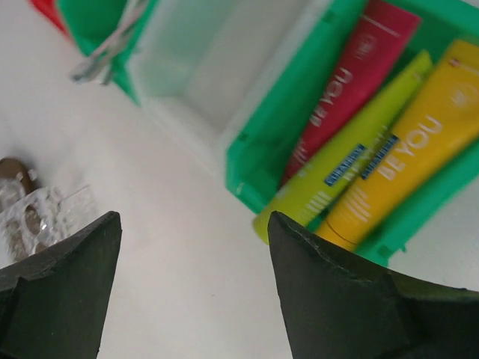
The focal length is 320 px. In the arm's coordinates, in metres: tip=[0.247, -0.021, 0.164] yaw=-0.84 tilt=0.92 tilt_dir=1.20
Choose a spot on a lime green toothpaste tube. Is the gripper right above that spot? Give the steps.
Lime green toothpaste tube: at (324, 177)
Going straight down, the gripper lands at: (277, 186)
Offset right in the image ≈ 0.040 m
Offset up in the image ≈ 0.012 m
Image right, in the arm's axes = (cos(yaw), sin(yaw)) = (cos(-0.84), sin(-0.84)) = (0.667, -0.745)
Image up, in the arm's axes = (-sin(yaw), cos(yaw)) = (0.745, 0.667)
Move = offset right × image right + offset up × image up = 0.040 × (0.667, -0.745) + 0.012 × (0.745, 0.667) = (0.036, -0.022) m
New position = tip + move = (0.247, -0.021) + (0.036, -0.022) = (0.283, -0.043) m
Distance to move = √(0.036² + (-0.022)²) = 0.042 m
Lined up (within 0.02 m)? 0.042 ≥ 0.02, so no
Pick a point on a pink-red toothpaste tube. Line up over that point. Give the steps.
Pink-red toothpaste tube: at (385, 28)
Going straight down, the gripper lands at: (277, 186)
Offset right in the image ≈ 0.071 m
Offset up in the image ≈ 0.099 m
Image right, in the arm's axes = (cos(yaw), sin(yaw)) = (cos(-0.84), sin(-0.84)) = (0.667, -0.745)
Image up, in the arm's axes = (-sin(yaw), cos(yaw)) = (0.745, 0.667)
Move = offset right × image right + offset up × image up = 0.071 × (0.667, -0.745) + 0.099 × (0.745, 0.667) = (0.121, 0.013) m
New position = tip + move = (0.247, -0.021) + (0.121, 0.013) = (0.368, -0.008) m
Distance to move = √(0.121² + 0.013²) = 0.122 m
Lined up before moving (within 0.02 m)? 0.122 ≥ 0.02, so no
